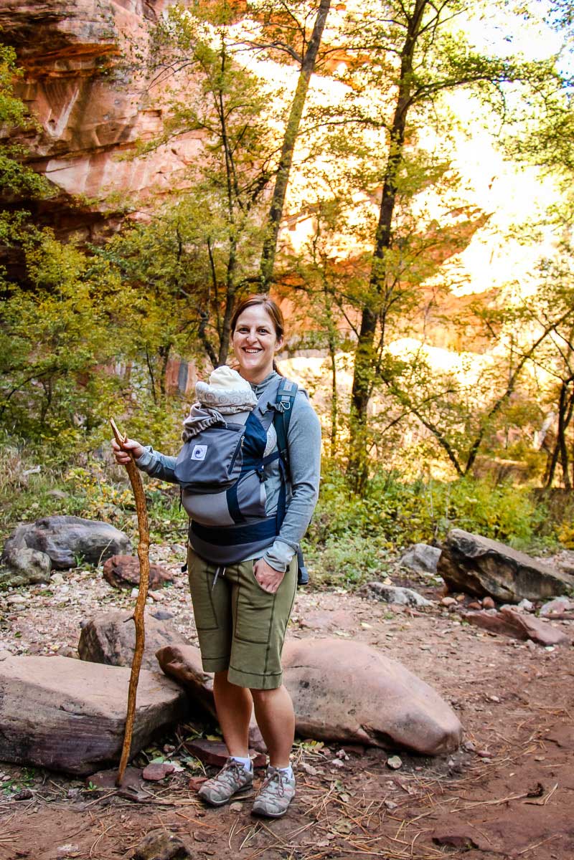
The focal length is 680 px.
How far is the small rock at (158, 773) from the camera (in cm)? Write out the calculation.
Edges: (142, 772), (175, 771)
Physical span ~ 13.9 cm
Span in pixels = sqrt((175 - 142)**2 + (772 - 771)**2) = 33 px
Distance = focal length * physical span / span in pixels = 680 * 13.9 / 33 = 286.4 cm
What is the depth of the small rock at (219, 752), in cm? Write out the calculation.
Edges: (188, 751), (265, 755)
Physical span ~ 33.7 cm
Span in pixels = sqrt((265 - 188)**2 + (755 - 751)**2) = 77 px
Distance = focal length * physical span / span in pixels = 680 * 33.7 / 77 = 297.6 cm
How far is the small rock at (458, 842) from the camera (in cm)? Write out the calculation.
Edges: (432, 841), (476, 843)
Physical span ~ 15.3 cm
Span in pixels = sqrt((476 - 432)**2 + (843 - 841)**2) = 44 px
Distance = focal length * physical span / span in pixels = 680 * 15.3 / 44 = 236.5 cm
